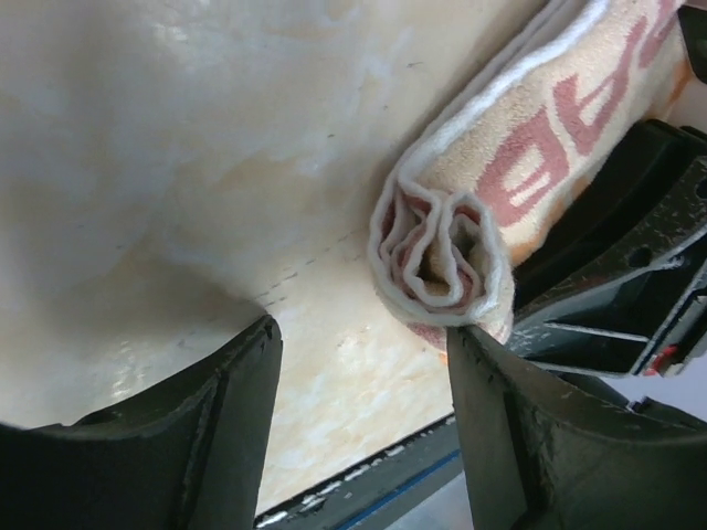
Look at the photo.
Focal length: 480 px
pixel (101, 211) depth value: 97 millimetres.
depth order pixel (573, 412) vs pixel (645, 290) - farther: Pixel (645, 290).
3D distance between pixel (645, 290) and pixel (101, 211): 203 millimetres.
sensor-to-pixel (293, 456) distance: 218 millimetres.
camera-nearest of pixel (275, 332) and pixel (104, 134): Pixel (104, 134).
